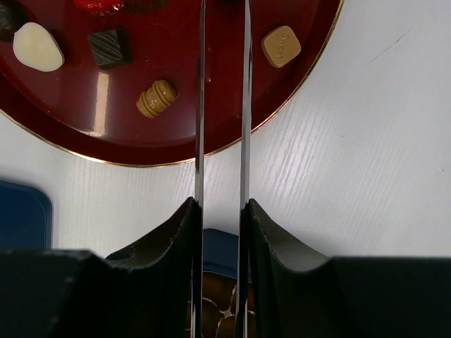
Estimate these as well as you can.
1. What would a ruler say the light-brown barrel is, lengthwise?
33 millimeters
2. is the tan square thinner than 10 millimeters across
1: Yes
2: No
2
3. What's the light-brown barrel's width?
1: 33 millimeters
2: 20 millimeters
2
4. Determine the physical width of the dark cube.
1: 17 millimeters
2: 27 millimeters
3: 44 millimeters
2
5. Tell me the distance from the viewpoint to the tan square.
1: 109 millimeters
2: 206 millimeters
2
